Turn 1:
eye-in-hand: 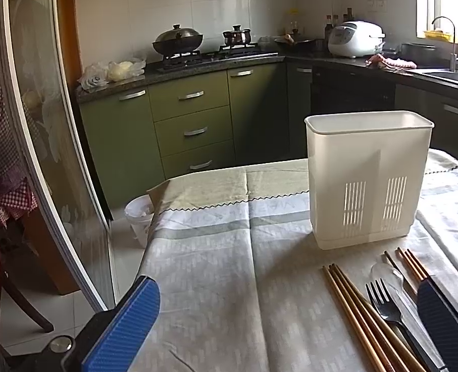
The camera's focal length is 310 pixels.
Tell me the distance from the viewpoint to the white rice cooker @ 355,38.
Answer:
Looks like 1.44 m.
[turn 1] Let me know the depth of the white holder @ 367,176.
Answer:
I'd say 0.31 m.
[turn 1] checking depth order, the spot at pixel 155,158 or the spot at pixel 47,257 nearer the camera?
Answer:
Pretty sure it's the spot at pixel 47,257.
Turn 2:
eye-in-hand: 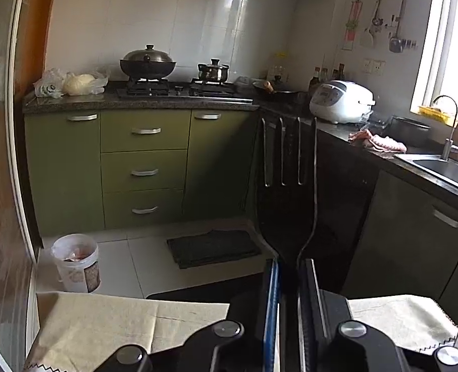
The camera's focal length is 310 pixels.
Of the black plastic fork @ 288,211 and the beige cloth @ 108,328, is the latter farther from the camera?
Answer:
yes
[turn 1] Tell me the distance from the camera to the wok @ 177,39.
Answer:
The depth is 1.68 m.
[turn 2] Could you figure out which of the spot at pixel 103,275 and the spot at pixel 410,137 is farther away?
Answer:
The spot at pixel 103,275, I'd say.
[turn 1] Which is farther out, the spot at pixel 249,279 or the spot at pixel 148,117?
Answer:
The more distant is the spot at pixel 148,117.
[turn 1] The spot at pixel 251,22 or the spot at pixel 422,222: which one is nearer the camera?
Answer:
It's the spot at pixel 422,222.
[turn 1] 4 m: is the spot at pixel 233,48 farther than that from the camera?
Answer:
no
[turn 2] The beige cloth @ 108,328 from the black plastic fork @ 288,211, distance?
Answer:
Just about 0.33 m.
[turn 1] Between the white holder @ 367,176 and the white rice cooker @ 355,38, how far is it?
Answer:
Roughly 1.47 m.
